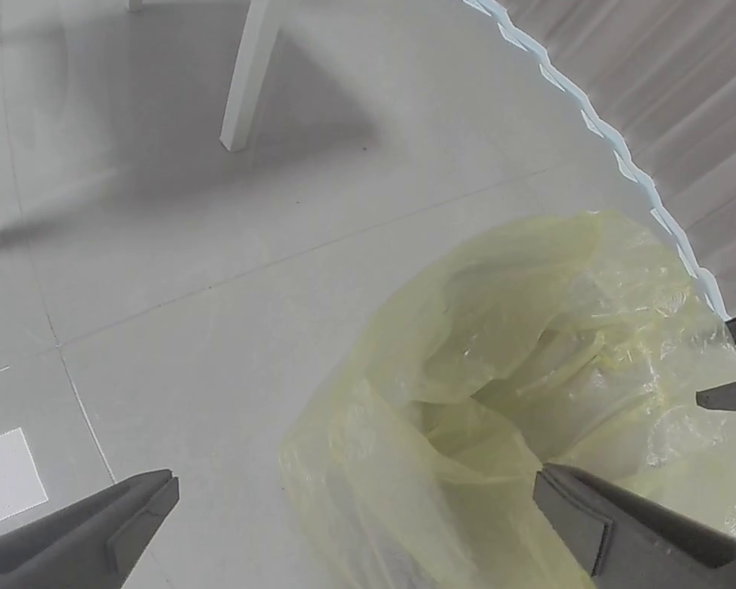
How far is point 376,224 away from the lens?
1.694 ft

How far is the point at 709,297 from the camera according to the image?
41.21 inches

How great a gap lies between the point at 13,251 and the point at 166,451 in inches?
9.99

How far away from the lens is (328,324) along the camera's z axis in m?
0.427

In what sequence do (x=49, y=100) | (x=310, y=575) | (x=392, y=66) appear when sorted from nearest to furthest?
(x=310, y=575)
(x=49, y=100)
(x=392, y=66)

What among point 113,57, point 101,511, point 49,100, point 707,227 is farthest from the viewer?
point 707,227

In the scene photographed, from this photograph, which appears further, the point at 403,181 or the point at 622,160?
the point at 622,160

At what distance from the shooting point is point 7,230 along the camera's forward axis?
1.003ft

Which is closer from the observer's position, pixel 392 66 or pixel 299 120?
pixel 299 120

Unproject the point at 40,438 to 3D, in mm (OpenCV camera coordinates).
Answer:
(-278, 127, 260)

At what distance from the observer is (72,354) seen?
11.77 inches

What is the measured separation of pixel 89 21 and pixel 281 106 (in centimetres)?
35.9

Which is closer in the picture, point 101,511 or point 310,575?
point 101,511

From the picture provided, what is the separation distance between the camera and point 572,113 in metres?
1.100

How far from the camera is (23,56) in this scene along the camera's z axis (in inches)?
14.90

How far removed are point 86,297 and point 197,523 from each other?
0.233 metres

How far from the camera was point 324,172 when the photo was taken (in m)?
0.517

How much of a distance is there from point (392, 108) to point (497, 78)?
0.486 metres

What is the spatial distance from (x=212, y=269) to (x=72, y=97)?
31.9cm

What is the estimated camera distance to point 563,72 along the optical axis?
3.775 ft

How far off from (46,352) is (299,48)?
624 mm

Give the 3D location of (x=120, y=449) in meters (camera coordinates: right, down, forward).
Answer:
(-0.212, 0.136, 0.290)

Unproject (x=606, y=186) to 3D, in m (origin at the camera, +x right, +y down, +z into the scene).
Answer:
(0.648, -0.287, 0.954)
